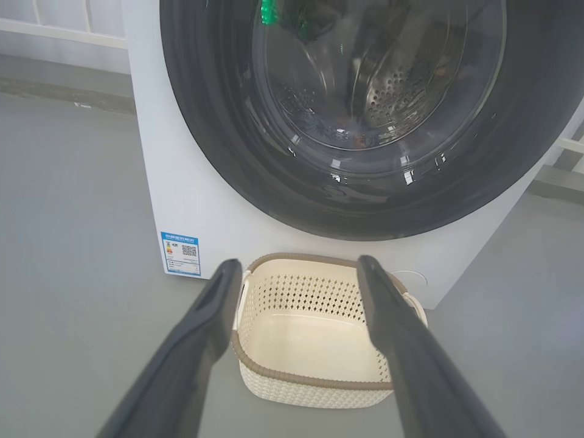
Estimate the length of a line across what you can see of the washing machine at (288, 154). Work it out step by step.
True size ≈ 52.5 cm
Edges: (143, 154), (543, 154)
Size in the image = 543 − 143 = 400 px
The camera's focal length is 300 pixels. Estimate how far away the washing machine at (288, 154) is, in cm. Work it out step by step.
Depth = focal length × true size ÷ size in the image = 300 × 52.5 ÷ 400 = 39.4 cm
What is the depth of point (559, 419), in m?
0.500
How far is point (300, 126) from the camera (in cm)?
40.3
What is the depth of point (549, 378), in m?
0.561
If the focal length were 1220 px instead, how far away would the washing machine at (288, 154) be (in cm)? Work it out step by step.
Depth = focal length × true size ÷ size in the image = 1220 × 52.5 ÷ 400 = 160.1 cm
